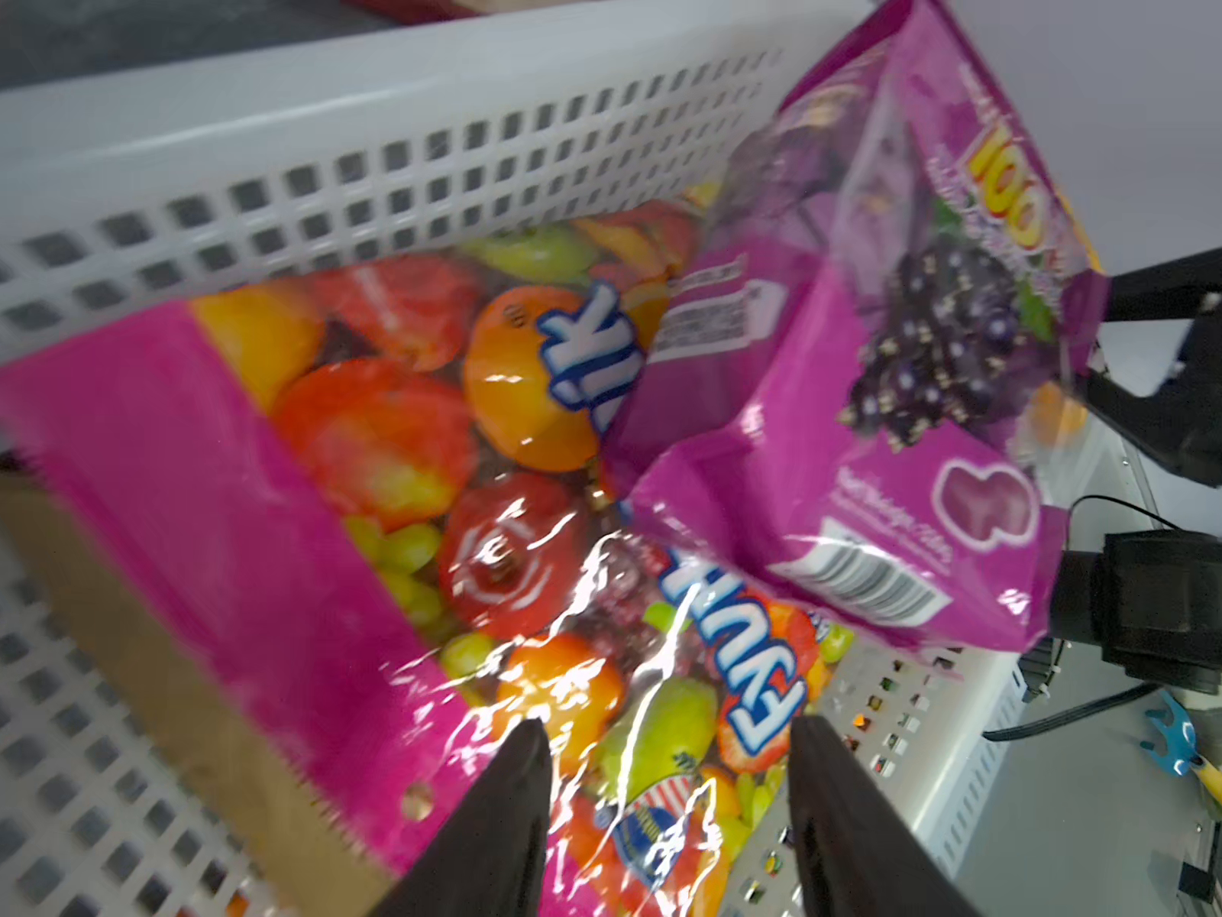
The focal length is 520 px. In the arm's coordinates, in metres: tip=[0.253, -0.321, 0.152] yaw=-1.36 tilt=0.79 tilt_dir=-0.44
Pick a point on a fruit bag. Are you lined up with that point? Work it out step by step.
Fruit bag: pixel (889, 294)
Where the gripper would land, going straight down: (555, 670)
Gap right in the image ≈ 0.058 m
Gap up in the image ≈ 0.090 m
Image right, in the arm's axes = (cos(yaw), sin(yaw)) = (cos(-1.36), sin(-1.36)) = (0.209, -0.978)
Image up, in the arm's axes = (-sin(yaw), cos(yaw)) = (0.978, 0.209)
Move = gap right × image right + gap up × image up = 0.058 × (0.209, -0.978) + 0.090 × (0.978, 0.209) = (0.100, -0.038) m
New position = tip + move = (0.253, -0.321) + (0.100, -0.038) = (0.353, -0.359) m
Length of the move = √(0.100² + (-0.038)²) = 0.107 m
Lined up (within 0.02 m)? 0.107 ≥ 0.02, so no
